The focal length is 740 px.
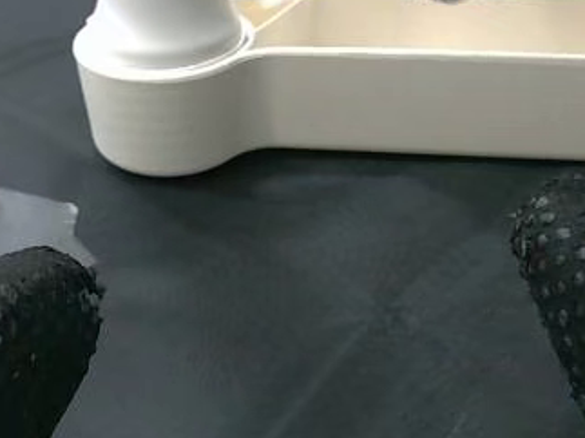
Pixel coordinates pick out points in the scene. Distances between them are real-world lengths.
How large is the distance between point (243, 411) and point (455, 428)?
4.4cm

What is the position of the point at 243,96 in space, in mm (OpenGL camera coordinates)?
(-14, 36, -219)

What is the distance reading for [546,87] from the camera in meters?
0.213

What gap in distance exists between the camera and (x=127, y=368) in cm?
16.5

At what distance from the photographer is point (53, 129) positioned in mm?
247

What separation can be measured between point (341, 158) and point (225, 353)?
8.9cm

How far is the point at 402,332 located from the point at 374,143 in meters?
0.074

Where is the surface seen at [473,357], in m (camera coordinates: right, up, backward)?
(0.041, -0.031, -0.168)

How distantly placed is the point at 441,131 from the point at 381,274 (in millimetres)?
58

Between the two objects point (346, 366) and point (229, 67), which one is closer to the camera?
point (346, 366)

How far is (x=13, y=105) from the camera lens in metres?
0.259

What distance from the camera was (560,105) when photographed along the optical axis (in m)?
0.217

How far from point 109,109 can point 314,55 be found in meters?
0.062

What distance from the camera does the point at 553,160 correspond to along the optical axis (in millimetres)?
235

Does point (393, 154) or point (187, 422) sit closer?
point (187, 422)

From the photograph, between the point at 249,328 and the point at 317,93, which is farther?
the point at 317,93

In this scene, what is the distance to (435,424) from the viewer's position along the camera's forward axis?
15.4 cm

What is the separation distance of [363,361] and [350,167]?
0.080m

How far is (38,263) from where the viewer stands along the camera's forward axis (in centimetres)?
8.8

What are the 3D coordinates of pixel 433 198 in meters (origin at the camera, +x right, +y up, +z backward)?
(0.042, 0.006, -0.219)

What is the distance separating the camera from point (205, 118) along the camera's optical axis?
21.6 centimetres
